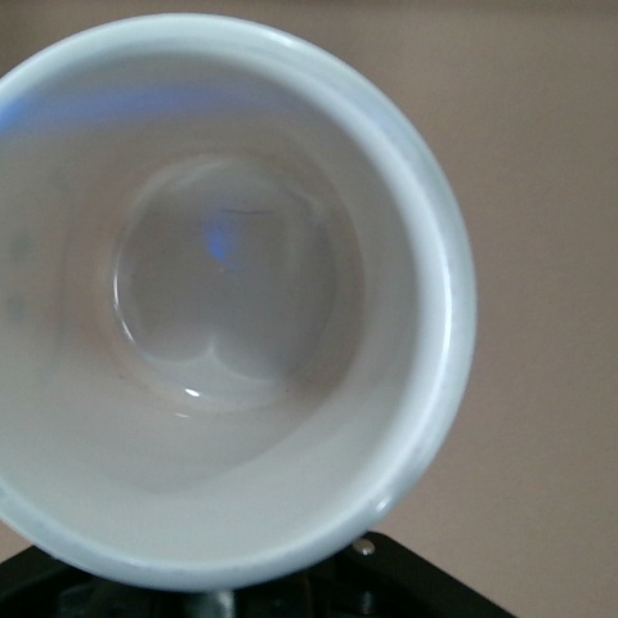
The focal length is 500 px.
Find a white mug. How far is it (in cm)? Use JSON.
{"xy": [187, 280], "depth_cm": 17.2}
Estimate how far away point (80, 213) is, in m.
0.14
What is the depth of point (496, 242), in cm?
17.3
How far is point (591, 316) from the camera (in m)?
0.17
